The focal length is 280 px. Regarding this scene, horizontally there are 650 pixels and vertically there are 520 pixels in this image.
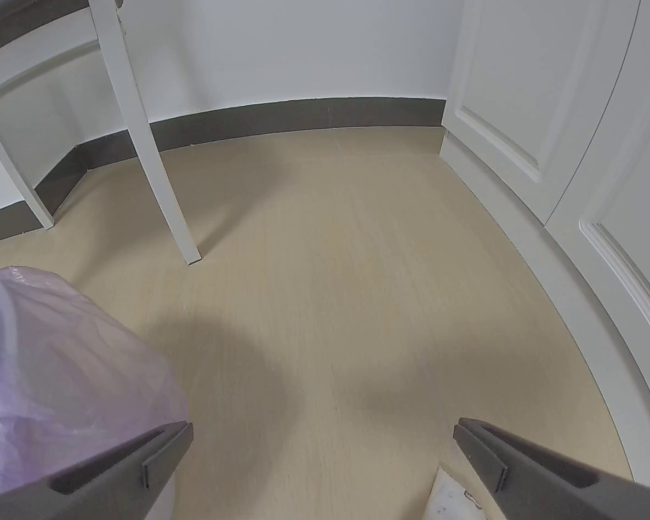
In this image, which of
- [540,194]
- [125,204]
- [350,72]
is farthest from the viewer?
[350,72]

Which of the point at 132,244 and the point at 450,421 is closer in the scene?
the point at 450,421

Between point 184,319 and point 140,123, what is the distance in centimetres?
26.7

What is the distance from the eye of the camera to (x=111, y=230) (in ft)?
1.711

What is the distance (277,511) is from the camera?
21.9 cm

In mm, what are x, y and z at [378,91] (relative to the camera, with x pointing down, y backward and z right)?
(-496, -766, 157)

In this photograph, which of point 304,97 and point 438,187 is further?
point 304,97

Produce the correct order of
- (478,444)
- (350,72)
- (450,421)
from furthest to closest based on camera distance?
(350,72), (450,421), (478,444)

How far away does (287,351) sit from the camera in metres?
0.347

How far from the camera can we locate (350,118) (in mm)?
814

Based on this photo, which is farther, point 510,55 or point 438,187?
point 438,187

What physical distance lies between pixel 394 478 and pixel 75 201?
937 mm

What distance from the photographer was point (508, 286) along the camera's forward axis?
0.418 metres

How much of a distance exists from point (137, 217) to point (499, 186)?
0.749m

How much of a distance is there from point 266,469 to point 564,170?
548mm

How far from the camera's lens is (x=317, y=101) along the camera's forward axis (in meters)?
0.765

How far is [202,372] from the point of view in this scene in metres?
0.323

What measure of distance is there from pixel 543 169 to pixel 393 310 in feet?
1.081

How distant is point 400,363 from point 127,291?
1.434 feet

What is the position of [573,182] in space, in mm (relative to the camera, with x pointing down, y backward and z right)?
(-116, -319, 350)

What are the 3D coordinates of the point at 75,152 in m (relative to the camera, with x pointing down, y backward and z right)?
(-0.346, -0.666, -0.758)

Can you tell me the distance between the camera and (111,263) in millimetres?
455

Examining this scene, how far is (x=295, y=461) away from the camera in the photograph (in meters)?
0.256
